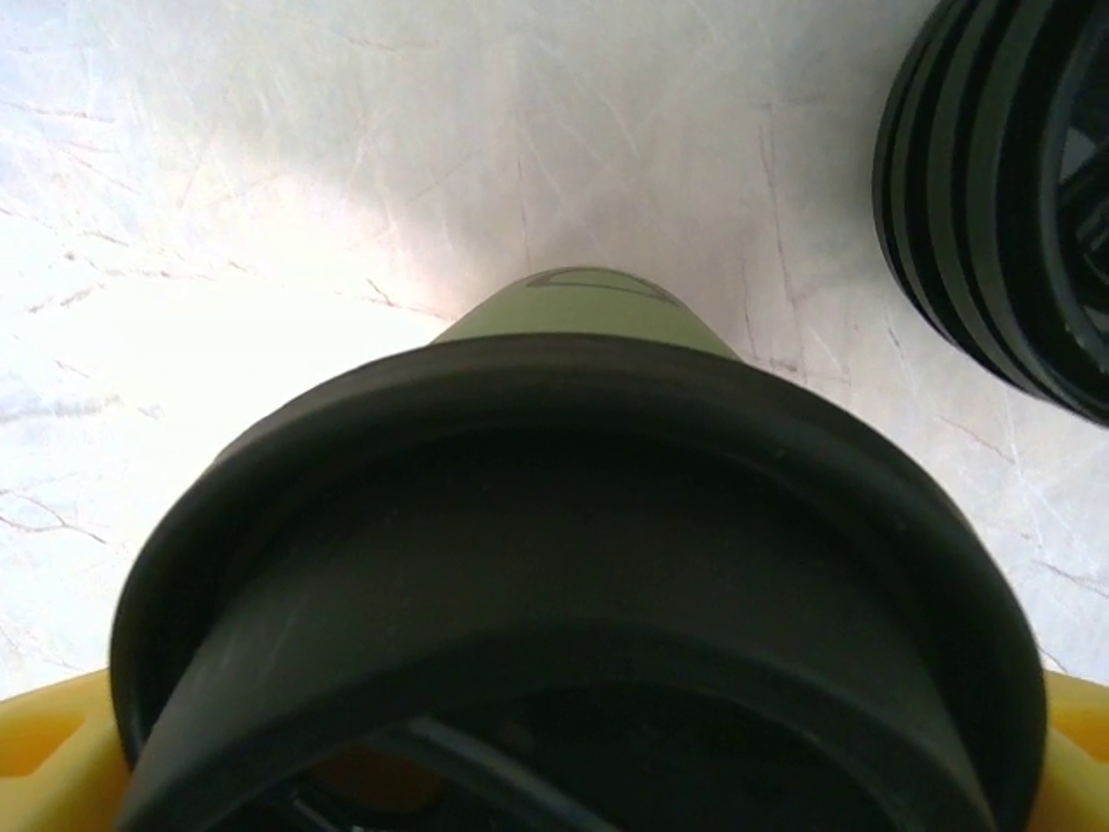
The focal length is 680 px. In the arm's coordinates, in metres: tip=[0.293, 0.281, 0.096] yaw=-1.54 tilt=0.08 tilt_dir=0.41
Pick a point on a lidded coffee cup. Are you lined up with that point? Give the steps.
Lidded coffee cup: at (555, 572)
Where the gripper would land: (564, 433)
Offset right in the image ≈ 0.001 m
Offset up in the image ≈ 0.043 m (measured parallel to the ground, though from here the point appears below the landing spot)
Image right, in the arm's axes = (cos(yaw), sin(yaw)) = (cos(-1.54), sin(-1.54)) = (0.031, -1.000)
Image up, in the arm's axes = (-sin(yaw), cos(yaw)) = (1.000, 0.031)
Move = offset right × image right + offset up × image up = 0.001 × (0.031, -1.000) + 0.043 × (1.000, 0.031) = (0.043, 0.000) m
Goal = tip + move = (0.293, 0.281) + (0.043, 0.000) = (0.336, 0.281) m
Length of the move = √(0.043² + 0.000²) = 0.043 m
Lined up (within 0.02 m)? 0.043 ≥ 0.02, so no
